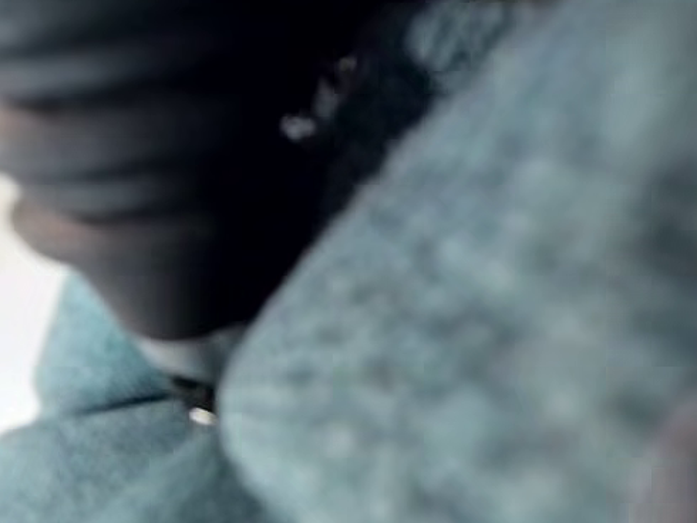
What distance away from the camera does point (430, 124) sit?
0.063 m

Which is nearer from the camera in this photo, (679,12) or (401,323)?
(679,12)

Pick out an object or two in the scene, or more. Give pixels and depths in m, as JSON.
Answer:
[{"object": "blue knitted cloth", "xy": [519, 340], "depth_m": 0.050}]

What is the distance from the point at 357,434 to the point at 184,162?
0.048 metres

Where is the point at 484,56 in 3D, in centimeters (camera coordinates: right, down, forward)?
(2.1, -3.2, 7.0)

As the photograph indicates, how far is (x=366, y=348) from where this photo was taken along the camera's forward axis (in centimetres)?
6.1

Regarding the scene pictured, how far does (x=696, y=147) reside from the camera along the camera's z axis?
42 millimetres

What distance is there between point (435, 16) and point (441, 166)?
0.038m

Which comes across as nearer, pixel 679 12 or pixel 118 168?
pixel 679 12

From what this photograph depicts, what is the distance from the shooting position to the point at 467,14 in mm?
73

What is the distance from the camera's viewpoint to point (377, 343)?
2.44 inches

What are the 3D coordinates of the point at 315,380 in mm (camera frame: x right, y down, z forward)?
(-5, 16, 57)

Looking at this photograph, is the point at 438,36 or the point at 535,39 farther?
the point at 438,36

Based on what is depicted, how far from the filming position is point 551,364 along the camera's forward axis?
48 mm

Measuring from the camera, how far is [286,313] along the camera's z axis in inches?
2.61

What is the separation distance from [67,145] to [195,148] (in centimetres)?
1.8

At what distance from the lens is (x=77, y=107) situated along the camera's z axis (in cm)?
5.8
